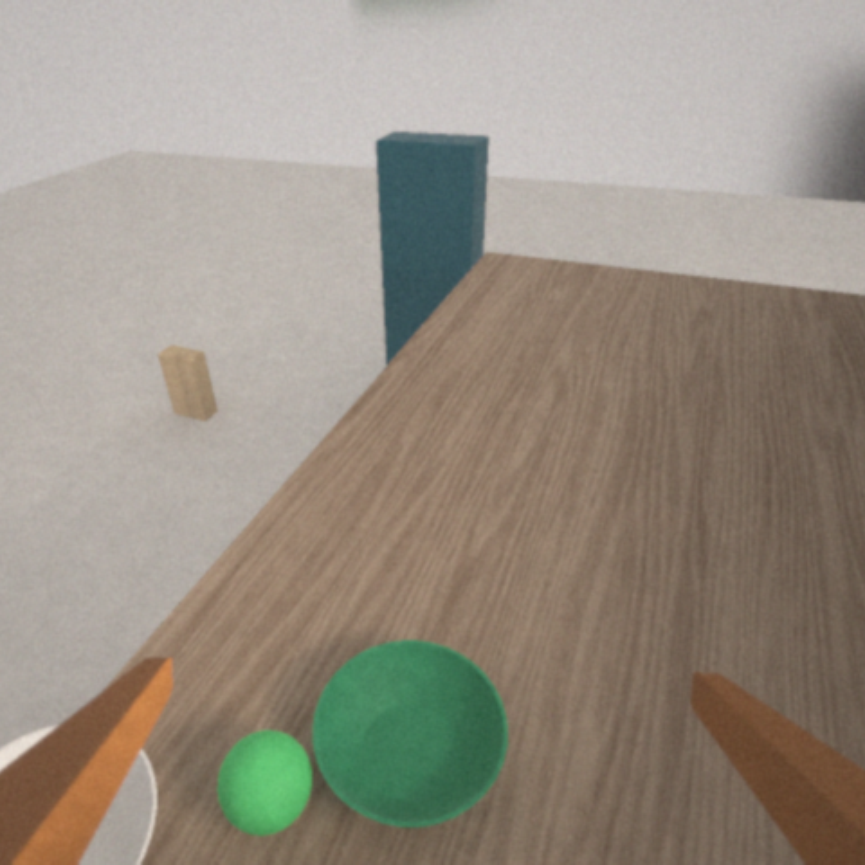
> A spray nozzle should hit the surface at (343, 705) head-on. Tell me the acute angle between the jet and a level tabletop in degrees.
35
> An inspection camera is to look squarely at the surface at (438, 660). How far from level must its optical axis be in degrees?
26
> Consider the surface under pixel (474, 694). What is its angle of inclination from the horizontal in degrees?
59
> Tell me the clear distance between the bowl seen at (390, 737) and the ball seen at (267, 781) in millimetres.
6
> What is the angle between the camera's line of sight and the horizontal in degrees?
36
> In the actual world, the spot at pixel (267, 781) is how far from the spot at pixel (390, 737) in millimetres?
104
